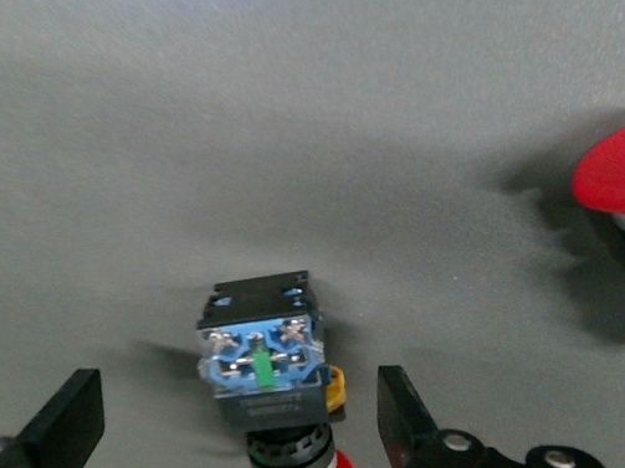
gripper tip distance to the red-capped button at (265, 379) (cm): 3
